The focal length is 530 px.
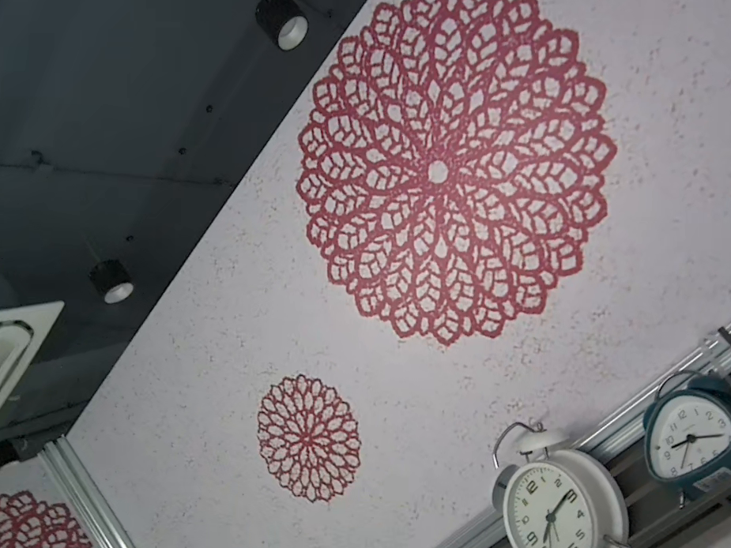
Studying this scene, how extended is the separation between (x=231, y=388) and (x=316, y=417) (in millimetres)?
146

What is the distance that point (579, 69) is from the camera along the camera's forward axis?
557mm

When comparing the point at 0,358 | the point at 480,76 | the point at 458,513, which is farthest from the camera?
the point at 0,358

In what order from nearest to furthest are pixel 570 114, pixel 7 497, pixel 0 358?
pixel 570 114, pixel 7 497, pixel 0 358

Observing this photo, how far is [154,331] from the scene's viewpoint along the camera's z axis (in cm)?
85.0

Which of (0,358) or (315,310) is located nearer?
(315,310)

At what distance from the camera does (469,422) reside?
2.083ft

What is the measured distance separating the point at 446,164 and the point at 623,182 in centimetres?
19.5

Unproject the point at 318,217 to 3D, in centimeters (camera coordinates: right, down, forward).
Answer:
(-5.8, -6.7, 70.1)

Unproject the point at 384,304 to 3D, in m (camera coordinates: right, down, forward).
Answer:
(0.026, 0.037, 0.671)

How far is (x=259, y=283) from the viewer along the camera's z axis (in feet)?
2.472

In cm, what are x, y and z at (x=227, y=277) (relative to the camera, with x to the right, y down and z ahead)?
(-19.4, 0.7, 77.7)

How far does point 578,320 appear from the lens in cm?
57.2

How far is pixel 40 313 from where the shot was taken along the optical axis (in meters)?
2.822

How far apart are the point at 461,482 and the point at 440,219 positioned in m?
0.306

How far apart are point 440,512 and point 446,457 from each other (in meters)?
0.071

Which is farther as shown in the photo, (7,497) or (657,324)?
(7,497)

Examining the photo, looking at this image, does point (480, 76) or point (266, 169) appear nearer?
point (480, 76)

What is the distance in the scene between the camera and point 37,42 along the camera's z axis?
2.764m

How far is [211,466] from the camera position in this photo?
824 millimetres

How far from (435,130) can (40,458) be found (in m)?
0.858

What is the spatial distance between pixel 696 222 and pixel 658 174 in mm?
59

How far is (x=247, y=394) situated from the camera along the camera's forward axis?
30.73 inches
